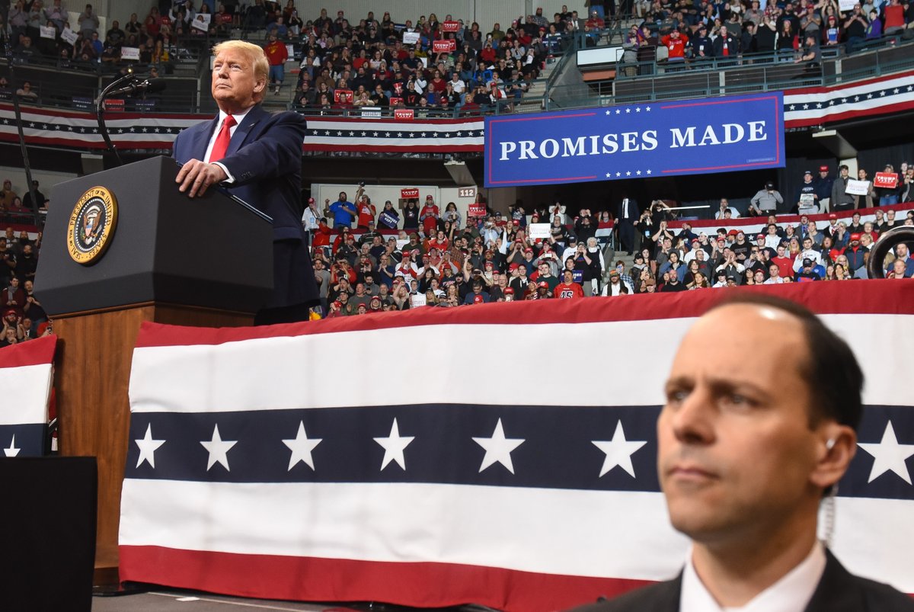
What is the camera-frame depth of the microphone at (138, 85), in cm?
315.6
